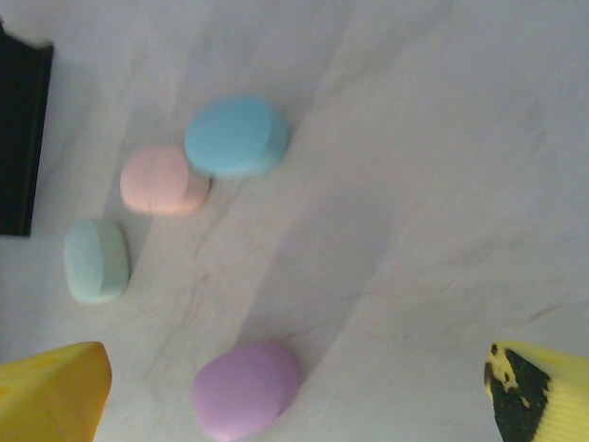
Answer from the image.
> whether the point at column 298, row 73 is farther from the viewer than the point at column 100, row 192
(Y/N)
N
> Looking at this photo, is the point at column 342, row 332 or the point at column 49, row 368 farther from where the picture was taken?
The point at column 342, row 332
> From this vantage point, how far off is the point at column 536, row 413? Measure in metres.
0.075 meters
